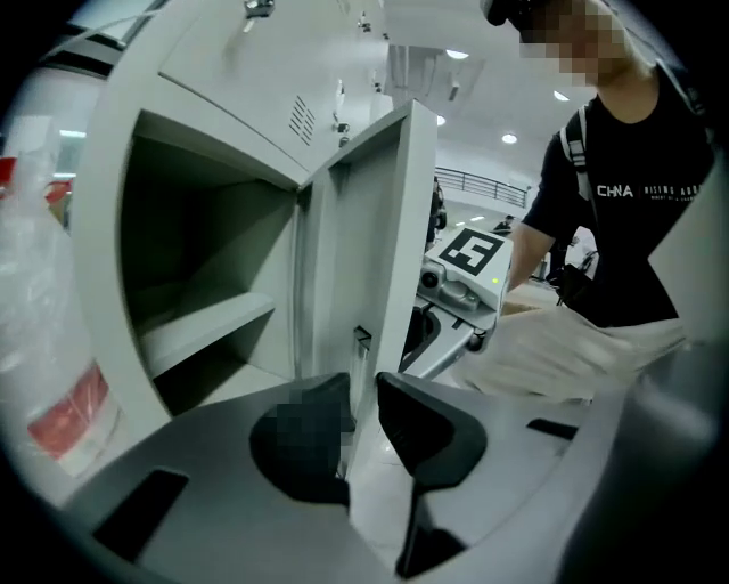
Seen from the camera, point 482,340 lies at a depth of 6 in.
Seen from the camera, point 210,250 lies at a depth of 14 in.
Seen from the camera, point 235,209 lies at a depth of 12 in.
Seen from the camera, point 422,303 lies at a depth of 7 in.
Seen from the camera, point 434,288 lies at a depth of 7 in.
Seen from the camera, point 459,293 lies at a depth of 6 in.
